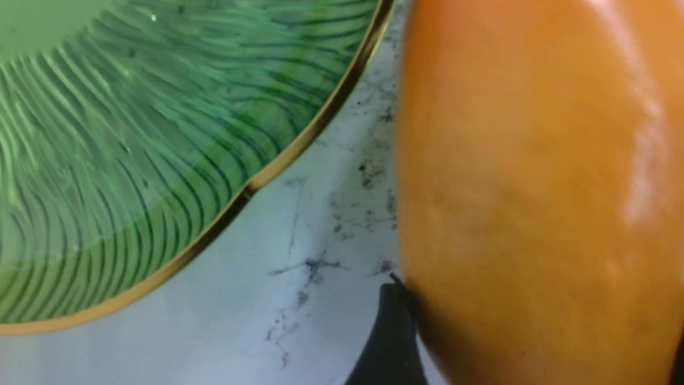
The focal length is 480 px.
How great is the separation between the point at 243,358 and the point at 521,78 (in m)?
0.117

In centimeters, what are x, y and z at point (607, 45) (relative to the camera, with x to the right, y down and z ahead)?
(5.4, -3.1, 10.0)

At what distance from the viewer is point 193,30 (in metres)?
0.135

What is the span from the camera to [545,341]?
0.324 ft

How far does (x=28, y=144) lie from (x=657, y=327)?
0.168 meters

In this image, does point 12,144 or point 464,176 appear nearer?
point 464,176

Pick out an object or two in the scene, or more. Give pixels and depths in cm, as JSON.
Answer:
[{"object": "mango", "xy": [534, 187], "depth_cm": 10.1}]

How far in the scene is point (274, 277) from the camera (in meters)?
0.151

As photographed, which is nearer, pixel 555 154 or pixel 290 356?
pixel 555 154

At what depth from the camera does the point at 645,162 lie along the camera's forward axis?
10.0 cm

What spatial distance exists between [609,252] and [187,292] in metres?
0.120

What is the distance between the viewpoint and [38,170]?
14.3 cm

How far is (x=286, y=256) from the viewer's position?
0.489 ft

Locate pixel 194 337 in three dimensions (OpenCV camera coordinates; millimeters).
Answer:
(-49, 45, 157)

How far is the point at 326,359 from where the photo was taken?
5.95 inches

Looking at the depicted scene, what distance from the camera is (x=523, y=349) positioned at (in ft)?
0.329

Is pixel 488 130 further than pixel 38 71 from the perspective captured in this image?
No
